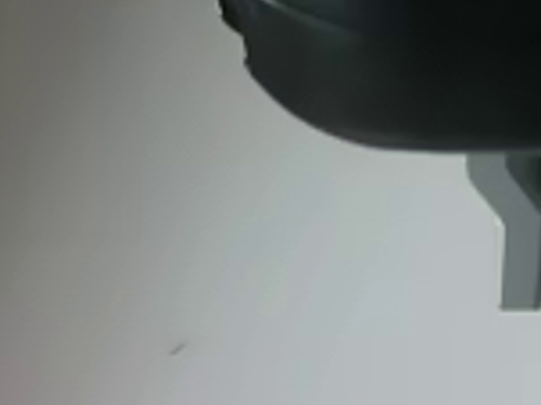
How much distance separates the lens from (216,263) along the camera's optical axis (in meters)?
1.474

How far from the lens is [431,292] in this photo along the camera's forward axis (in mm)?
1255

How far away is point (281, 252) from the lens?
4.654ft

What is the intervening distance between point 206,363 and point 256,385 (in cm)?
9.0

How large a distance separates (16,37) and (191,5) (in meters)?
0.388

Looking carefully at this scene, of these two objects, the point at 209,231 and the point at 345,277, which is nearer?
the point at 345,277

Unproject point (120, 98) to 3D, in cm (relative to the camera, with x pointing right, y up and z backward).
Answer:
(-22.8, 16.0, -176.5)

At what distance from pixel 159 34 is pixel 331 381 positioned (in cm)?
74.1

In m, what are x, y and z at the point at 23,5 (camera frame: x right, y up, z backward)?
(-0.428, 0.346, -2.051)

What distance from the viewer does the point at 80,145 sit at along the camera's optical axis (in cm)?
176.2

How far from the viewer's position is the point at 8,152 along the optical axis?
185.9 cm

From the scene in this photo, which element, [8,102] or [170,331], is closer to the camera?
[170,331]

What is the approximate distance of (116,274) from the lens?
157.3 cm

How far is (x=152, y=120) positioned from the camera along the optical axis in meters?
1.693

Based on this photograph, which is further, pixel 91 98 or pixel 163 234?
pixel 91 98

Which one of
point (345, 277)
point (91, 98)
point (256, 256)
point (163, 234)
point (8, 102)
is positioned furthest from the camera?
point (8, 102)

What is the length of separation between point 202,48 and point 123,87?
150 millimetres

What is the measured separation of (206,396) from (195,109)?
468 millimetres

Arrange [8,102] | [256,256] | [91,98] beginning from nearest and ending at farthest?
[256,256]
[91,98]
[8,102]

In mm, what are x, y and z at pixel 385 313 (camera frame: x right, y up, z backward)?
(133, -131, -1279)

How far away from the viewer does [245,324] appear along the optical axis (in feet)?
4.578

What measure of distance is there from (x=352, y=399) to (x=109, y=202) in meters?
0.569

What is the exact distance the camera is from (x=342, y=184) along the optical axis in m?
1.413
